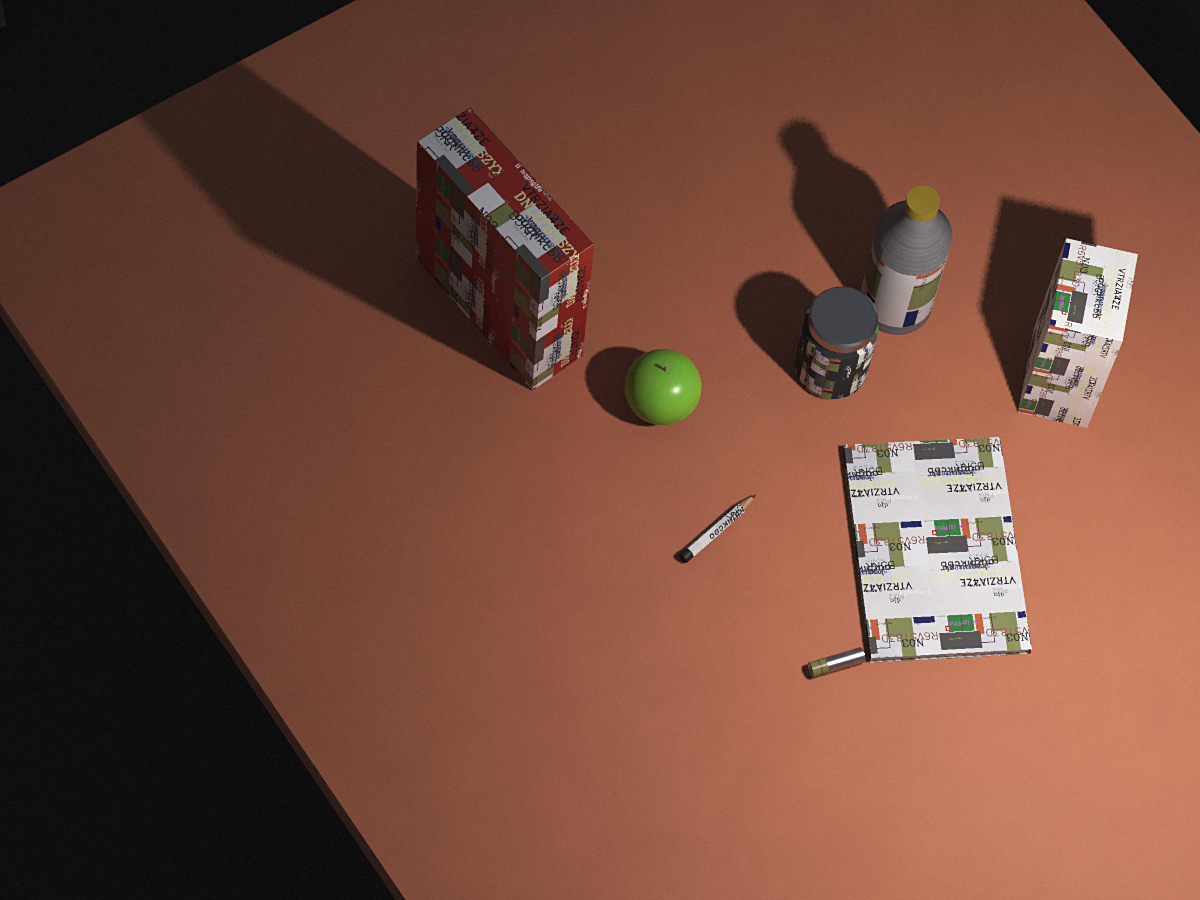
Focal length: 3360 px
please estimate depth for the point at <463, 529>
Measure in meters. Answer in JSON.
=> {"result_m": 3.03}
Distance of the battery near <836, 662> from the lens? Measure in meters. Answer in JSON.
=> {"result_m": 2.98}
Tell me how far it is between the box near <1078, 332> and the battery near <836, 662>. Measure in meters. Answer in JSON.
=> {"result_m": 0.36}
Measure the straight-line distance from the bottle near <907, 261> to the pencil near <715, 530>. Measure in meters. Answer in JSON.
=> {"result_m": 0.30}
How much farther away does the point at <1152, 59> sit than the box near <1078, 332>? Measure in meters. Answer in JSON.
=> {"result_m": 1.19}
